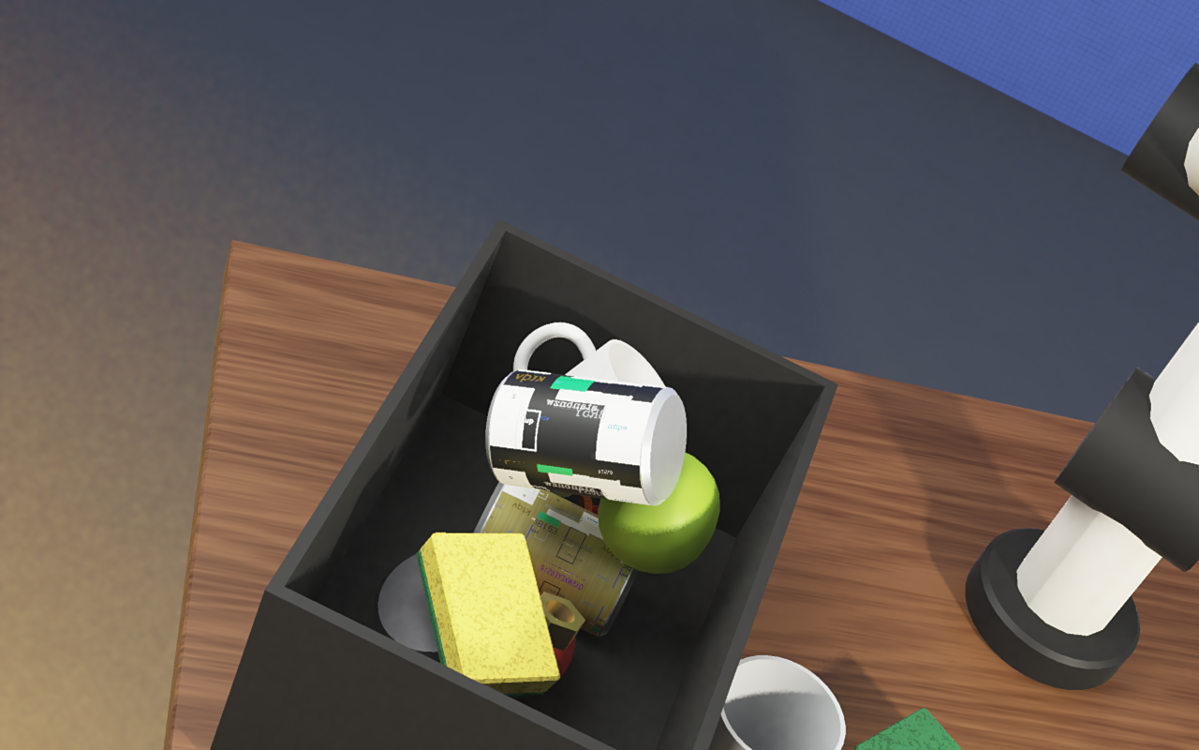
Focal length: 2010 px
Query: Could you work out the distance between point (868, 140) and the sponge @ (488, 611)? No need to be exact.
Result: About 2.3 metres
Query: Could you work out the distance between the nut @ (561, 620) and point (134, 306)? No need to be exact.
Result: About 1.5 metres
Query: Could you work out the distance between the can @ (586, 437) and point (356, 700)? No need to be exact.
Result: About 0.2 metres
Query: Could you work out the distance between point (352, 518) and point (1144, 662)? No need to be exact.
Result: About 0.6 metres
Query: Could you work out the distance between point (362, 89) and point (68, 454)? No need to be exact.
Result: About 0.9 metres
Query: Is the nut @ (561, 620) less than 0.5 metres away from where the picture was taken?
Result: Nope
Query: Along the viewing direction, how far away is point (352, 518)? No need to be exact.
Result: About 1.3 metres
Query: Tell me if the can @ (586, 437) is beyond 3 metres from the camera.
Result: Nope
